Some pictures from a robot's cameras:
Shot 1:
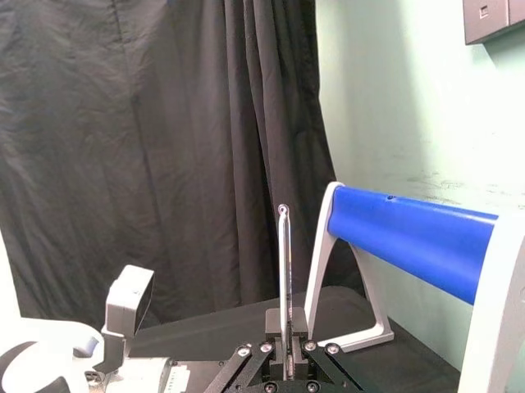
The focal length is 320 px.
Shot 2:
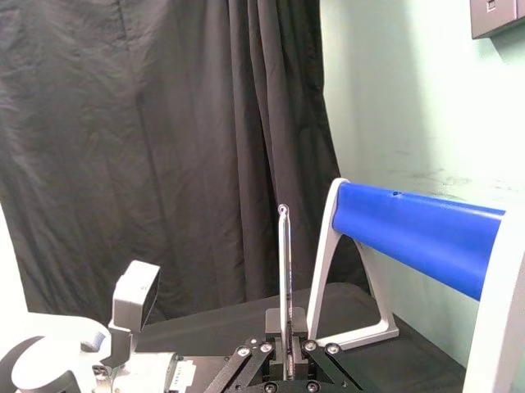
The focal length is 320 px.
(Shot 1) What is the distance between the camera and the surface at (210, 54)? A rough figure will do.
42 inches
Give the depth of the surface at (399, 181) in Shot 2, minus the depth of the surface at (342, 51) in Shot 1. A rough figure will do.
-6 inches
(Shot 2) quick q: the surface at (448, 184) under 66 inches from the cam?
yes
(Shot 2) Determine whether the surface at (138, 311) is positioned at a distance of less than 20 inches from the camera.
yes
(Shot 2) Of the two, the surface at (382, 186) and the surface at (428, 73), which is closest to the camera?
the surface at (428, 73)
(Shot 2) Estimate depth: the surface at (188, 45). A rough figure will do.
43 inches
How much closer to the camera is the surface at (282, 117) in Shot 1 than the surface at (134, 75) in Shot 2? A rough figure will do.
11 inches
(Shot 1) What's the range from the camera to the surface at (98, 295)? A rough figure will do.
51 inches
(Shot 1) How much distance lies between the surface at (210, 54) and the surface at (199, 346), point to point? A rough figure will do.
35 inches
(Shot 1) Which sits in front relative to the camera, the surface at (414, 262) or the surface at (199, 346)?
the surface at (414, 262)
